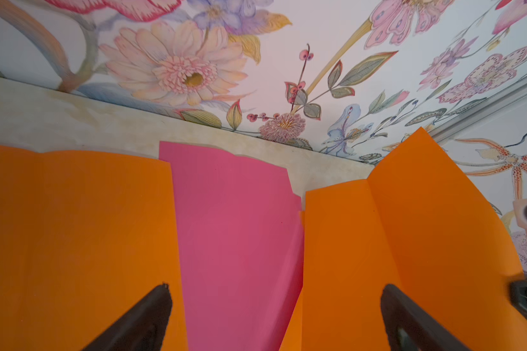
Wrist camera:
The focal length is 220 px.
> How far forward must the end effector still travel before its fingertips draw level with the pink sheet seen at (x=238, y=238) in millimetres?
142 mm
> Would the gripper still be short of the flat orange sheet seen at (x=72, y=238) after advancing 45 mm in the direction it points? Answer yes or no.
yes
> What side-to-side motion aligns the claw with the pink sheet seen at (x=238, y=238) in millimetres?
left 47 mm
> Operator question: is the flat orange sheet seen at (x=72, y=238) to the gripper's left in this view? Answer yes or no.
yes
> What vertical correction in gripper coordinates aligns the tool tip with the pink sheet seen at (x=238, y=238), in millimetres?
down 96 mm
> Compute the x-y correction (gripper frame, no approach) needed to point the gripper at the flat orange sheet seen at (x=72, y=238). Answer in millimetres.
left 164 mm and down 32 mm
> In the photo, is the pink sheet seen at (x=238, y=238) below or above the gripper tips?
above
